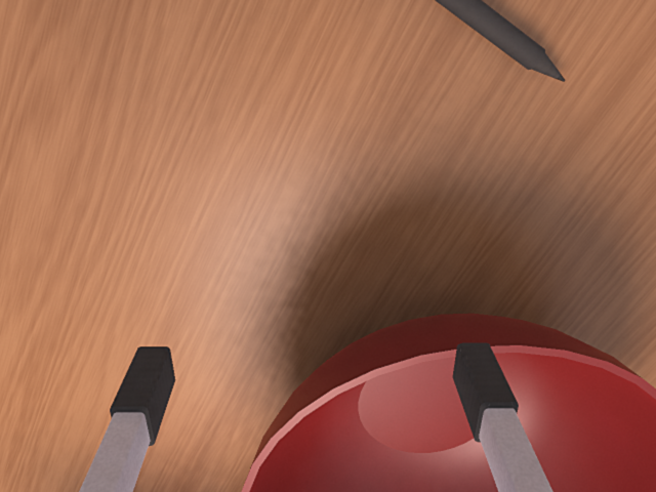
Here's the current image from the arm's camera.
the pen @ (502, 35) z distance from camera: 0.19 m.
the bowl @ (433, 434)–the spot at pixel (121, 294) distance: 0.18 m.
estimated depth of the bowl @ (433, 434): 0.29 m.
camera range to the spot at pixel (40, 54): 0.19 m.
distance between the pen @ (502, 35) and the spot at pixel (40, 54): 0.17 m.
distance camera to the spot at pixel (137, 319): 0.25 m.
